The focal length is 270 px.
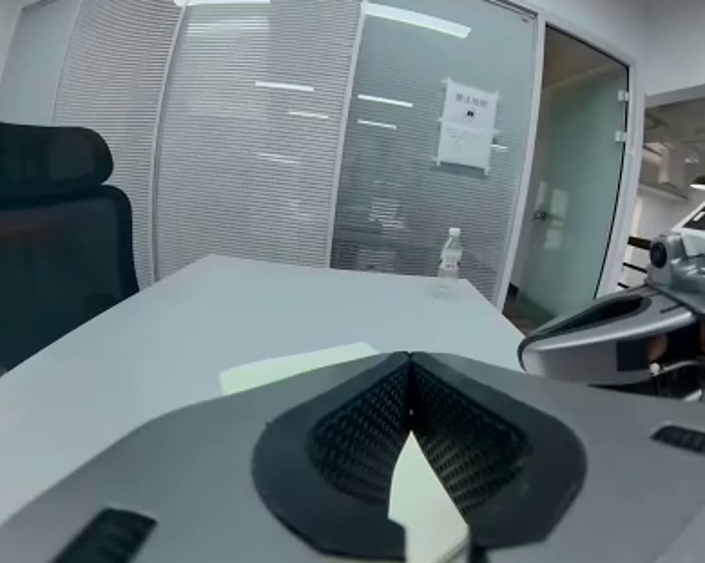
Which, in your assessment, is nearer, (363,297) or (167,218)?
(363,297)

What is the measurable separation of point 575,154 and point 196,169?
2.70 m

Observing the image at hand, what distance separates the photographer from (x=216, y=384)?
43.7 centimetres

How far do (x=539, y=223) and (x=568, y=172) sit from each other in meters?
0.53

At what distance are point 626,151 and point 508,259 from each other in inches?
50.87

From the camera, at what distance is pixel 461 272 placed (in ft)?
5.08

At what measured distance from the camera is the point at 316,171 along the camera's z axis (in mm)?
1371

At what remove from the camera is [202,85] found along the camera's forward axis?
123.6 centimetres

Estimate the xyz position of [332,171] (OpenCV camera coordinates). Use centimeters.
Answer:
(-11.9, -57.1, 136.7)

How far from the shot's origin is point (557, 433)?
55 mm

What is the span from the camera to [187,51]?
3.816 feet

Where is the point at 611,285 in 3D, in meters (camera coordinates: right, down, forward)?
(1.885, 0.130, 1.499)

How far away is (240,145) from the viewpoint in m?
1.34

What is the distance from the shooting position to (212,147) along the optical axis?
1353 millimetres

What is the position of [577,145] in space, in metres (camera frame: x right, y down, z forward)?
(1.784, -1.033, 1.534)

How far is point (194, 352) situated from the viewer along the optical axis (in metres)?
0.51

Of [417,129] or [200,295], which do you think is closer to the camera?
[200,295]

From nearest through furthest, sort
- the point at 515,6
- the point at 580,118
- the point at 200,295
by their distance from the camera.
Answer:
the point at 200,295
the point at 515,6
the point at 580,118

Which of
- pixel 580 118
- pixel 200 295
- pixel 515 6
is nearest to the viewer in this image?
pixel 200 295

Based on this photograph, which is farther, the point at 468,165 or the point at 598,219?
the point at 598,219

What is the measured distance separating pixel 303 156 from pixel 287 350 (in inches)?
44.21

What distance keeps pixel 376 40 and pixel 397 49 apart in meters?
0.13

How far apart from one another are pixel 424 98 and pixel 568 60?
1.33 meters
